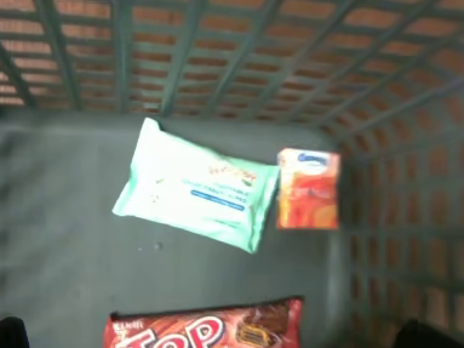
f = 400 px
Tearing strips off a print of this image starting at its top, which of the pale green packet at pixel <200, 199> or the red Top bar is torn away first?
the pale green packet
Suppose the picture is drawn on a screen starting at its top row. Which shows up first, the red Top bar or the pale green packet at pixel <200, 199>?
the pale green packet
